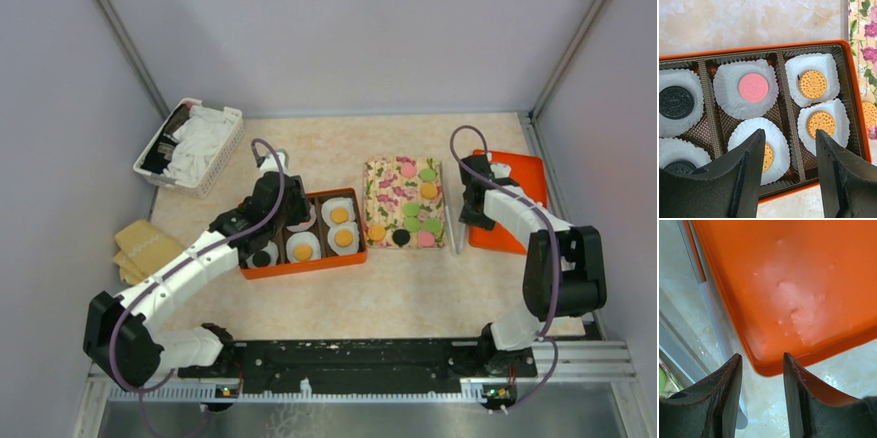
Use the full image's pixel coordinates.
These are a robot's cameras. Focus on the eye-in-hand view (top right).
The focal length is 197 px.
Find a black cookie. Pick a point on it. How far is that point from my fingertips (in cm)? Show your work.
Where the fingertips would meet: pixel (789, 134), depth ≈ 14.9 cm
Black cookie: pixel (675, 102), depth ≈ 26.2 cm
Forward = object depth - fingertip depth = 26.2 - 14.9 = 11.3 cm
Right of the fingertips ≈ -15.5 cm
Down from the fingertips ≈ -2.8 cm
Distance = √(forward² + right² + down²) = √(11.3² + (-15.5)² + (-2.8)²) = 19.4 cm
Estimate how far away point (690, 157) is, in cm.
26.0
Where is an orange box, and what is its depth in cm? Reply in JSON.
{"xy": [731, 99], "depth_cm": 28.8}
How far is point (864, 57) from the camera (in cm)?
36.2
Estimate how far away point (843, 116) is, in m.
0.322
